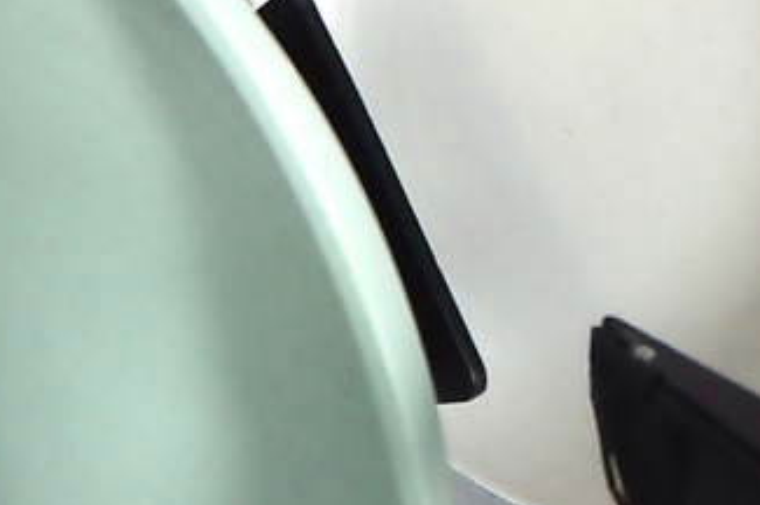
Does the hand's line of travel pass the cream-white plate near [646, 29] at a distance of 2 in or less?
No.
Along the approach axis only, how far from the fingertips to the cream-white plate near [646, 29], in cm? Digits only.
10.9
